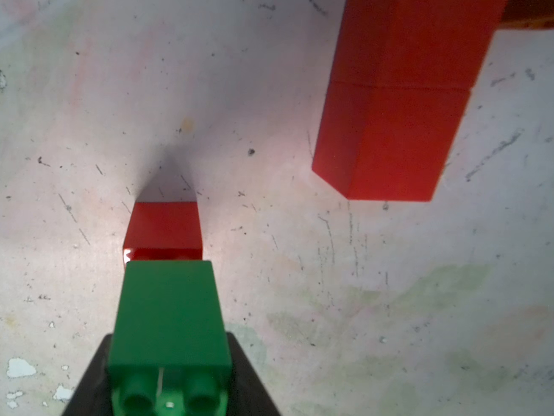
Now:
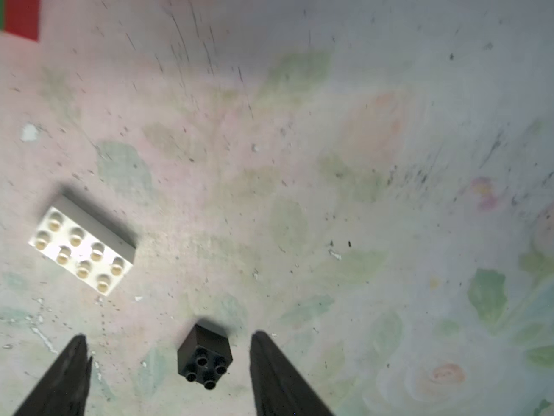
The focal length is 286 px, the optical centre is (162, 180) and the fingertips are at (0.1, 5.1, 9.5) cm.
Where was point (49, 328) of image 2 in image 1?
out of view
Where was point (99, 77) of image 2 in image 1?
[232, 270]
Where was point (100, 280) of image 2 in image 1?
out of view
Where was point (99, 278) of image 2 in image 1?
out of view
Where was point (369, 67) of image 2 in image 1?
[528, 283]
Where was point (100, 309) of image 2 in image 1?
out of view
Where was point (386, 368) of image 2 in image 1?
out of view
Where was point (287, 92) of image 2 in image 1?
[432, 297]
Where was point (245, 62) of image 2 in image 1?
[395, 269]
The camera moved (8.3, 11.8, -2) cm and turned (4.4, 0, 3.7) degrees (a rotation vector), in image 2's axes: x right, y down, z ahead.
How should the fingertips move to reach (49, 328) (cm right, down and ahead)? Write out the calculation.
In image 1: out of view, so can't triangulate
Estimated depth ≈ 23.6 cm
Right of the camera ≈ -9.4 cm
Down from the camera ≈ 11.4 cm
Offset = (right, down, depth) - fingertips = (-9.4, 11.4, 23.6) - (0.1, 5.1, 9.5) = (-9.5, 6.3, 14.1) cm
Between the fingers? no
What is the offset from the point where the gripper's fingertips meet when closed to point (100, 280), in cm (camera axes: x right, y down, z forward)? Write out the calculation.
In image 1: out of view, so can't triangulate
Estimated depth ≈ 19.8 cm
Right of the camera ≈ -4.3 cm
Down from the camera ≈ 6.4 cm
Offset = (right, down, depth) - fingertips = (-4.3, 6.4, 19.8) - (0.1, 5.1, 9.5) = (-4.4, 1.3, 10.3) cm
Between the fingers? no
